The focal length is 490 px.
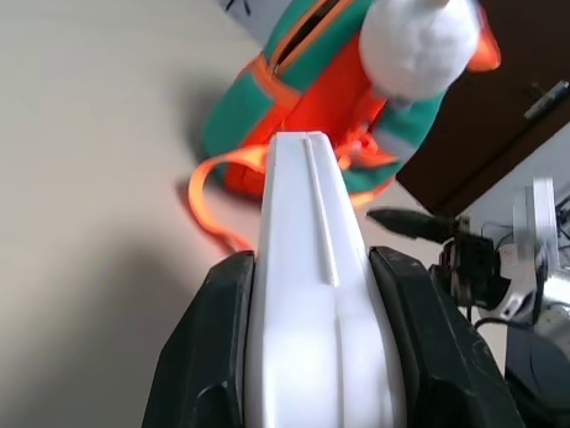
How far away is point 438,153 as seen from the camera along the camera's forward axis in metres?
2.328

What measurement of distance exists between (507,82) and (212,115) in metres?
2.023

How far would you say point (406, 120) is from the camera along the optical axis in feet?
1.368

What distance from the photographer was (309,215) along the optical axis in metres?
0.136

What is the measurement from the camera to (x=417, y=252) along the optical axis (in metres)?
0.690

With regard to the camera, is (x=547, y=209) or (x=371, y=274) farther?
(x=547, y=209)

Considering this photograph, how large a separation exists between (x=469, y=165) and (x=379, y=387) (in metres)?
2.372

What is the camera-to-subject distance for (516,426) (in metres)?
0.067

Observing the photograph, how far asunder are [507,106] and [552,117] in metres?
0.182

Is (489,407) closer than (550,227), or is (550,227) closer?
(489,407)

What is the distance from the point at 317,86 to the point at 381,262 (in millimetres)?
311

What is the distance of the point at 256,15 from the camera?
254.0 centimetres

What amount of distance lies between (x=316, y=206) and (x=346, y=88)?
0.283 metres

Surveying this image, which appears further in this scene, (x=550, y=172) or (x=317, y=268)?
(x=550, y=172)

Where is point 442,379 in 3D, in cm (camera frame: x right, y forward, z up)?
(2.5, 7.6, -2.6)

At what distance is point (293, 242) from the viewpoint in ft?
0.402

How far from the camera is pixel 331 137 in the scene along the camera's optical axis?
1.403 feet

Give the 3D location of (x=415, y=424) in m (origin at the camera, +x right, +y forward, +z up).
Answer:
(0.022, 0.079, -0.035)

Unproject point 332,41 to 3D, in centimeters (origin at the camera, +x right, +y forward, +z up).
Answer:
(3.7, 38.5, 13.2)

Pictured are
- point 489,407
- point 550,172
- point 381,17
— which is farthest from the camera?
point 550,172

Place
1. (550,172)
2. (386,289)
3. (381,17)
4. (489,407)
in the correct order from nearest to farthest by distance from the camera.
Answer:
(489,407) < (386,289) < (381,17) < (550,172)

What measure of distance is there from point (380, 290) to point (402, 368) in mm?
24

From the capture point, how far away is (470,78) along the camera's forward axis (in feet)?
7.113
